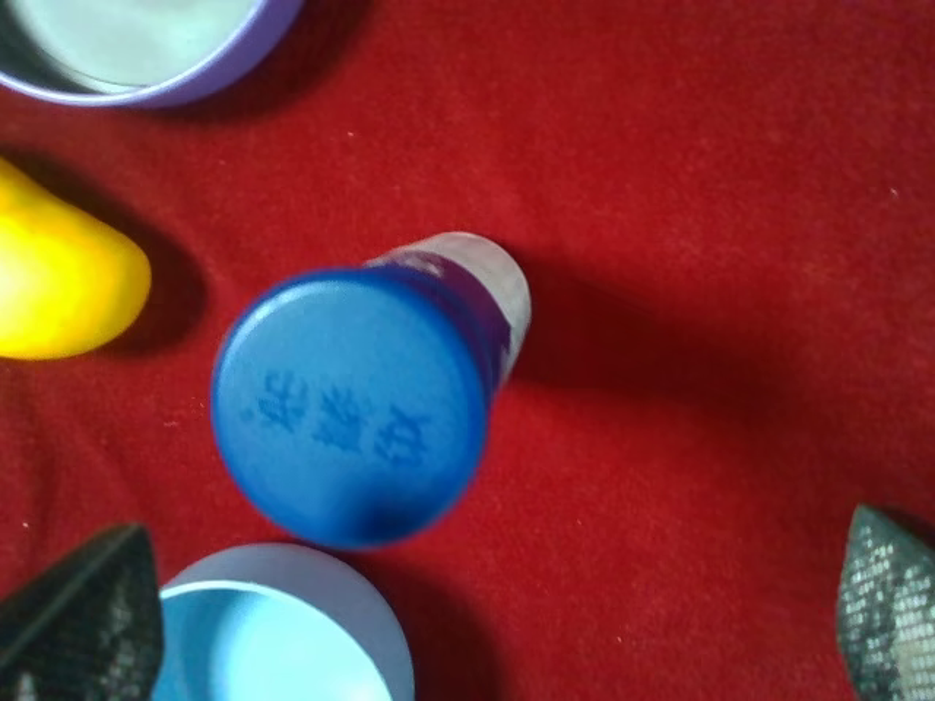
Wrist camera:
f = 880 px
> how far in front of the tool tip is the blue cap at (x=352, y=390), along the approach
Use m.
0.04 metres
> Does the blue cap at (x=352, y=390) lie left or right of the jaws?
left
